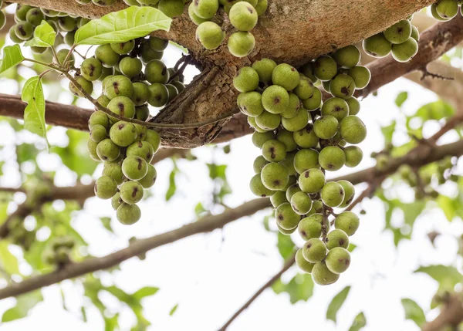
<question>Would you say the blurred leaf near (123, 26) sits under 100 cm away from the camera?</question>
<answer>Yes.</answer>
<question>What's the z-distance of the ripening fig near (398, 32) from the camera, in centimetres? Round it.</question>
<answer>It's 90 cm away.</answer>
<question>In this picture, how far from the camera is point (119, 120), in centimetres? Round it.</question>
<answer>Point (119, 120) sits about 87 cm away.</answer>
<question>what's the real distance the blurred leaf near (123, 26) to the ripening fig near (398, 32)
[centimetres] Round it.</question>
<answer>Estimated: 31 cm.</answer>
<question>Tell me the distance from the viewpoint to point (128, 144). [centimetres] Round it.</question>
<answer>Roughly 87 cm from the viewpoint.</answer>
